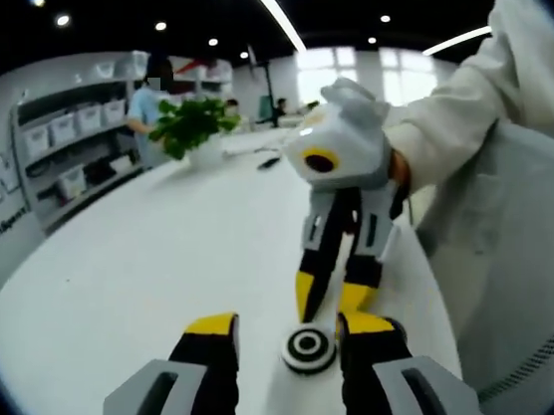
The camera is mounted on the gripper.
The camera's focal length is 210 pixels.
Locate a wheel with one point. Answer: (311, 347)
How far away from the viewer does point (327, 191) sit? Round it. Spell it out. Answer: Eight inches
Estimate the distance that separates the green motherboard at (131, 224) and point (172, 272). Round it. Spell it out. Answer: No green motherboard visible
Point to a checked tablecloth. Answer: Not found
